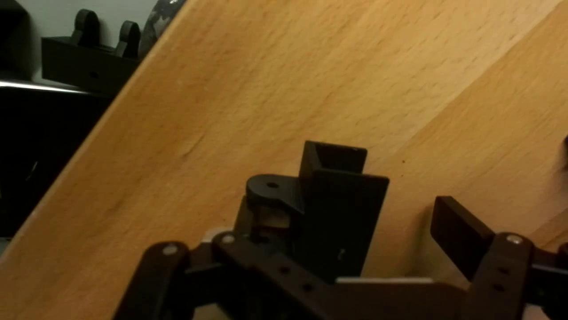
| the spot at pixel 224,50 camera distance | 13.9 cm |
| camera range gap the spot at pixel 82,288 over the spot at pixel 235,246 | 7.6 cm |
| the spot at pixel 29,237 depth value | 17.2 cm |
| the spot at pixel 143,182 distance from lens | 16.2 cm |
| depth at the spot at pixel 385,201 | 17.1 cm |
